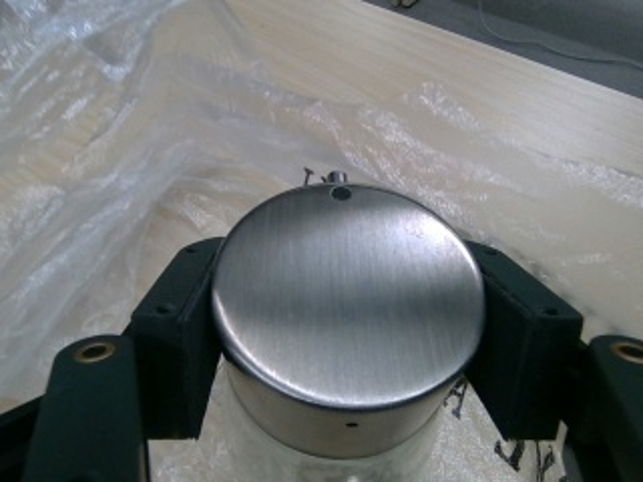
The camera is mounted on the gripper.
[INFO] camera-to-surface at (x=633, y=99) distance (centimetres): 28.9
[INFO] jar position in the image: (x=344, y=322)
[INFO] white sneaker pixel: not in frame
[INFO] depth at the surface at (x=165, y=161) (centimetres): 21.2
